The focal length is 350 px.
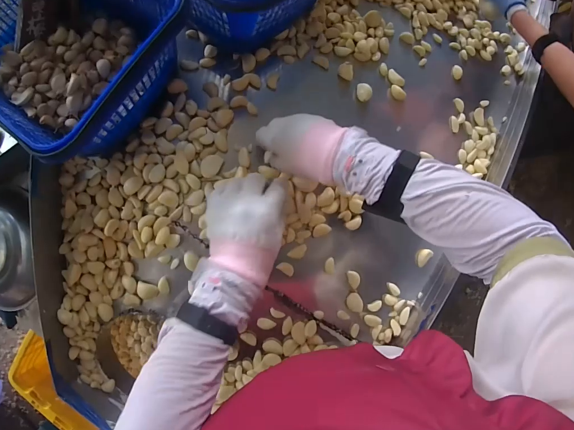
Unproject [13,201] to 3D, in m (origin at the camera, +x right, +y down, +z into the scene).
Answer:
(-0.430, -0.029, 0.417)

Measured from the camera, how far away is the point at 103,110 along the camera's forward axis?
0.281 meters

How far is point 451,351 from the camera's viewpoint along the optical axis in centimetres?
21.5

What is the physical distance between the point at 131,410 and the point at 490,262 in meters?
0.369

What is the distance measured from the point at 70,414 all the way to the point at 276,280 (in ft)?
1.902

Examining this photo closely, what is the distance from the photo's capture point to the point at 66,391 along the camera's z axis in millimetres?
373

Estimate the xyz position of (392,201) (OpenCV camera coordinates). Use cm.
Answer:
(10.9, -1.4, 34.6)

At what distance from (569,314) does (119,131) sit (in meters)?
0.486

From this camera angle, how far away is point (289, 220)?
0.454 metres

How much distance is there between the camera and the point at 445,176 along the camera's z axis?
0.318 meters

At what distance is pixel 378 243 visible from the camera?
23.94 inches

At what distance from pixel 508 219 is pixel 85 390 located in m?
0.588

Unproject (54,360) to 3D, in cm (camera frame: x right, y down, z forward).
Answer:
(-33.1, 19.9, 37.4)

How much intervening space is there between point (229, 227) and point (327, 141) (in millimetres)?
141

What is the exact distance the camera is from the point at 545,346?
0.595 ft

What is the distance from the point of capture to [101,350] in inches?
18.54

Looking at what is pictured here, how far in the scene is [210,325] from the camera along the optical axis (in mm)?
325
